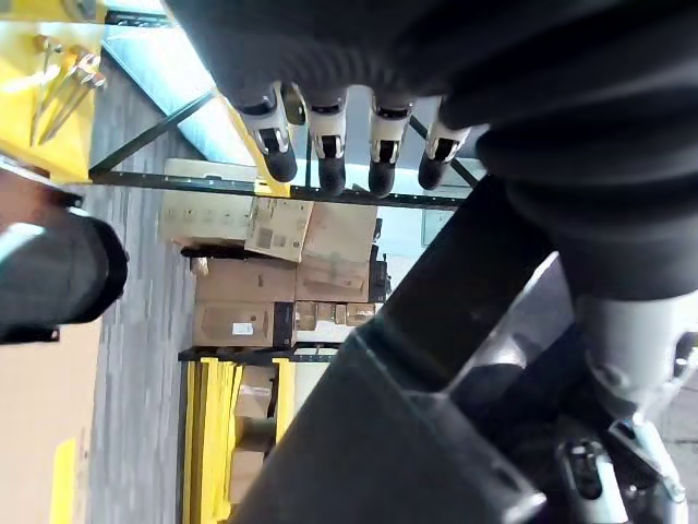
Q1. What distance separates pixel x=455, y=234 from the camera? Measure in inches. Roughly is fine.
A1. approximately 5 inches

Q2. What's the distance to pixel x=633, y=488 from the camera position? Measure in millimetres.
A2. approximately 149 millimetres

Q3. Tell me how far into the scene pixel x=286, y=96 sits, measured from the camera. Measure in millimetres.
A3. approximately 160 millimetres

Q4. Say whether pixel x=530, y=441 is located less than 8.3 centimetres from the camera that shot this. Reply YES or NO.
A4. NO

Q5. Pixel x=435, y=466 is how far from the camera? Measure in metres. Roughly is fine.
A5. approximately 0.08 metres

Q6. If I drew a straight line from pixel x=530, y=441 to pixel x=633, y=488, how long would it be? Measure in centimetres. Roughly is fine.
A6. approximately 5 centimetres

